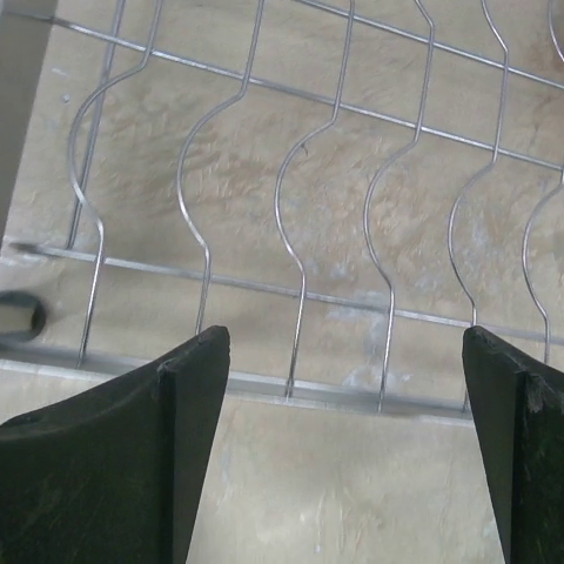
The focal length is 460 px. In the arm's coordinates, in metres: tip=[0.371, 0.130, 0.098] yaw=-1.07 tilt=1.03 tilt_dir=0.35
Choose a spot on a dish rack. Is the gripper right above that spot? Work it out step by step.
Dish rack: pixel (4, 320)
Spot straight below the gripper: (308, 338)
Gap right in the picture ≈ -0.124 m
Gap up in the picture ≈ 0.007 m
Picture right, in the arm's axes = (cos(yaw), sin(yaw)) = (cos(-1.07), sin(-1.07)) = (0.480, -0.877)
Picture up, in the arm's axes = (-sin(yaw), cos(yaw)) = (0.877, 0.480)
Move = gap right × picture right + gap up × picture up = -0.124 × (0.480, -0.877) + 0.007 × (0.877, 0.480) = (-0.053, 0.112) m
Target = tip + move = (0.371, 0.130) + (-0.053, 0.112) = (0.318, 0.242) m
Length of the move = √((-0.053)² + 0.112²) = 0.124 m
Lined up (within 0.02 m)? 0.124 ≥ 0.02, so no
